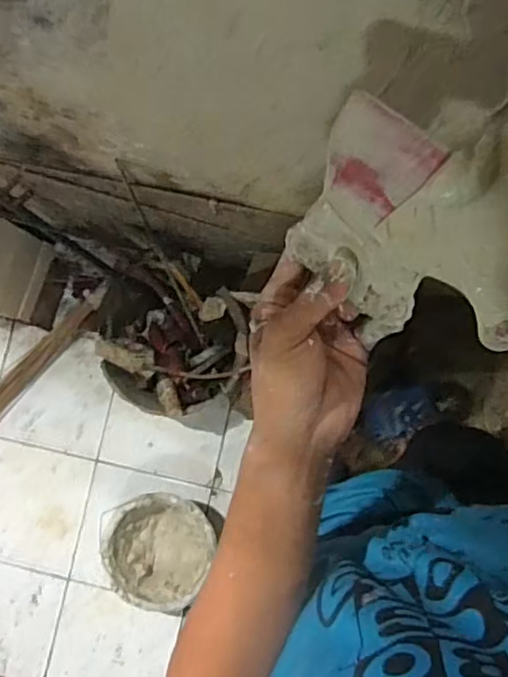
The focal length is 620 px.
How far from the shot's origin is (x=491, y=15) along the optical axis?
46.4cm

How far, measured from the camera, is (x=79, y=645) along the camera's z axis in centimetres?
149.1

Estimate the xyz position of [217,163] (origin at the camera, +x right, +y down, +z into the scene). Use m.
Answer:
(-0.050, -0.242, 0.875)

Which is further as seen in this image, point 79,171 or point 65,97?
point 79,171

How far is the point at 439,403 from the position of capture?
4.642ft

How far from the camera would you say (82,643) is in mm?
1488

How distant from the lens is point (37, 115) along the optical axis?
0.86 metres

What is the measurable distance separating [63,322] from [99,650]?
81.6cm

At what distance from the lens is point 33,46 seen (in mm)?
673

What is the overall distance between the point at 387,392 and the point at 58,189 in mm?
808

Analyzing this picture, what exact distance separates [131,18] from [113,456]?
113.9cm

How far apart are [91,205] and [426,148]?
35.99 inches

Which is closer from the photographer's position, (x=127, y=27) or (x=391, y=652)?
(x=391, y=652)

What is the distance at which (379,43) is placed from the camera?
538mm

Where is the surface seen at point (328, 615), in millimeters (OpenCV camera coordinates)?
(50, 184, 396)

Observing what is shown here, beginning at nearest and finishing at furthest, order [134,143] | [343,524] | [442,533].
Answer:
1. [442,533]
2. [343,524]
3. [134,143]

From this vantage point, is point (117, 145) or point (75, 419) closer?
point (117, 145)

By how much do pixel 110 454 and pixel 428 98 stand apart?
1176 millimetres

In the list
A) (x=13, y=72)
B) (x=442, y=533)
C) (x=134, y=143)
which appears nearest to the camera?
(x=442, y=533)

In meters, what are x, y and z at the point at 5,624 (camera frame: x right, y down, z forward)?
(-0.618, 0.718, 1.520)

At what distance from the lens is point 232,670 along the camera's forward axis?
0.41 m

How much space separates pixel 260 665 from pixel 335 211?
0.31 m

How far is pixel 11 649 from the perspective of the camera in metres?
1.51
